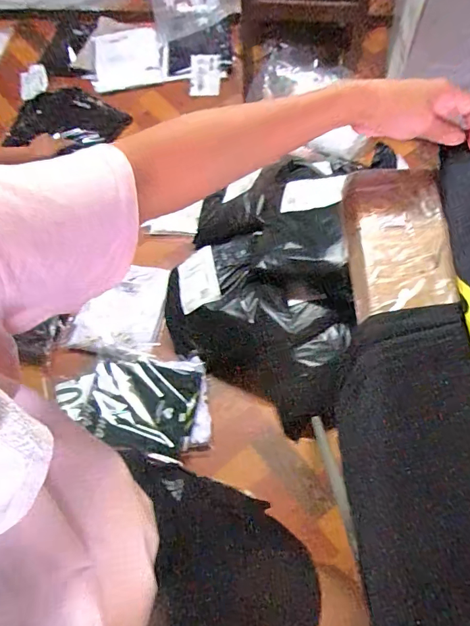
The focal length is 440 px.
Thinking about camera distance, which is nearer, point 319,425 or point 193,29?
point 319,425

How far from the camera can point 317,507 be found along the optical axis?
953mm

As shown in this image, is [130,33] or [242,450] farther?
[130,33]

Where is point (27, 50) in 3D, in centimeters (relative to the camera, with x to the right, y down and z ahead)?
(-86.6, -109.4, 182.4)

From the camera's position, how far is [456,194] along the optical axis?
1.368 ft

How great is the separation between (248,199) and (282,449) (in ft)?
2.190

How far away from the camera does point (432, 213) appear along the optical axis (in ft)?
1.365

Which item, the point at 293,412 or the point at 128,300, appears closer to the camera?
the point at 293,412

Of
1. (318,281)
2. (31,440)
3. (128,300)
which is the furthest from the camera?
(128,300)

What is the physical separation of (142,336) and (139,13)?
157.1cm

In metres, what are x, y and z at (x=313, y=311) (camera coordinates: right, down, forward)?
(0.181, -0.004, 1.017)

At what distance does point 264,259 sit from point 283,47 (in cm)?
108.4

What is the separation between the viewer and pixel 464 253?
38.9 centimetres

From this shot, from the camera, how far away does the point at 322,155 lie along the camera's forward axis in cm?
139.8

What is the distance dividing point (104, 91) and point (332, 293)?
128.8 centimetres

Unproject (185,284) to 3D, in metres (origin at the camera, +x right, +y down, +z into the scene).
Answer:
(-0.117, -0.068, 1.042)

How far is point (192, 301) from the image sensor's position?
101.8 cm

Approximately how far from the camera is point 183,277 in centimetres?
105.5

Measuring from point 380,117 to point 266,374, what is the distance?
0.713m

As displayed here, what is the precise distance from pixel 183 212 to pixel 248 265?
1.437 ft

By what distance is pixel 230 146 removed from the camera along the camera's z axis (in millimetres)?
386

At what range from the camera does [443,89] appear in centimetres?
39.1

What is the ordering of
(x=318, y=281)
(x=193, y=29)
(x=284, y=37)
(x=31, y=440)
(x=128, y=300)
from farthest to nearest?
(x=193, y=29) > (x=284, y=37) > (x=128, y=300) > (x=318, y=281) > (x=31, y=440)
